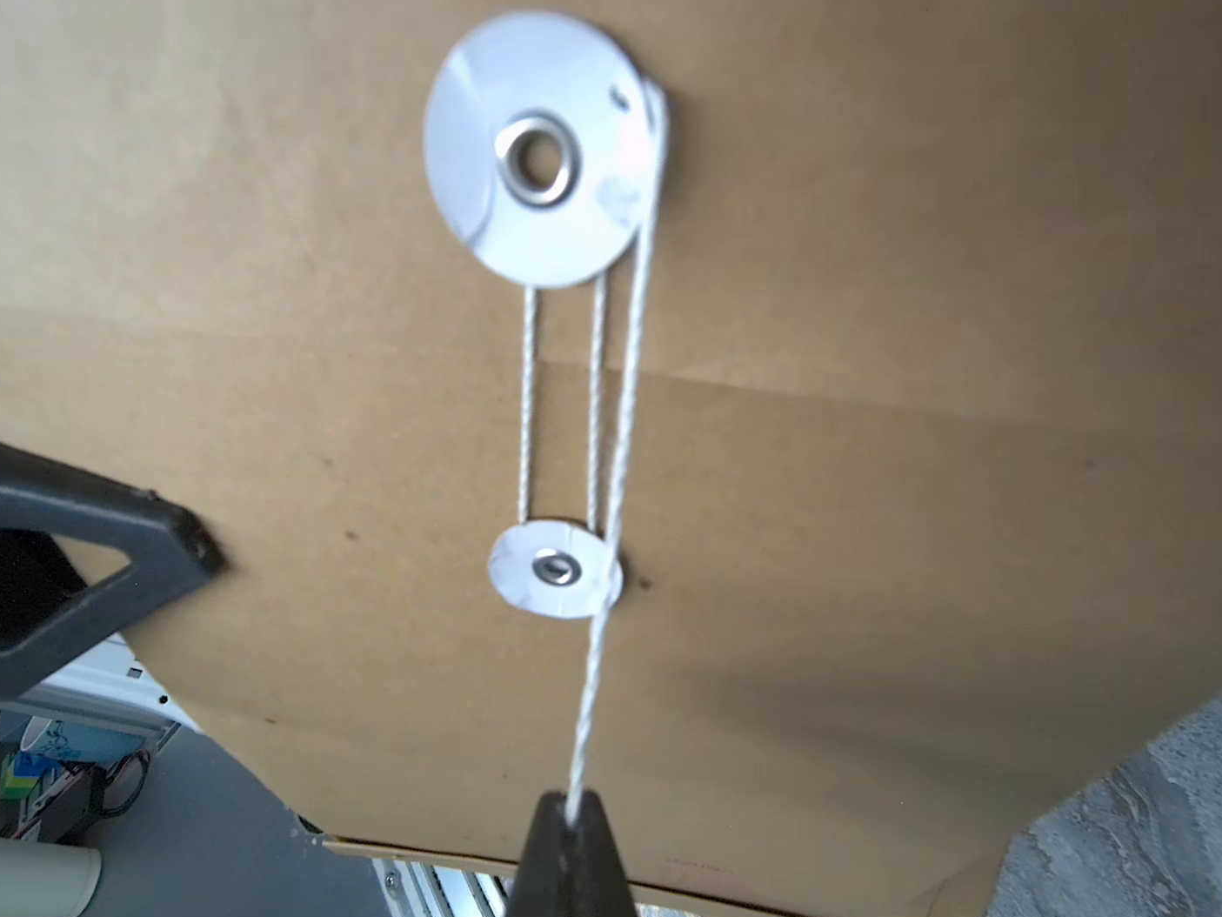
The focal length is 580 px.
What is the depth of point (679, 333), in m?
0.071
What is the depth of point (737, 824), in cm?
18.6
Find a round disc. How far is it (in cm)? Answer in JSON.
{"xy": [538, 76], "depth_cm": 5.5}
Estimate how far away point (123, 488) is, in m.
0.116
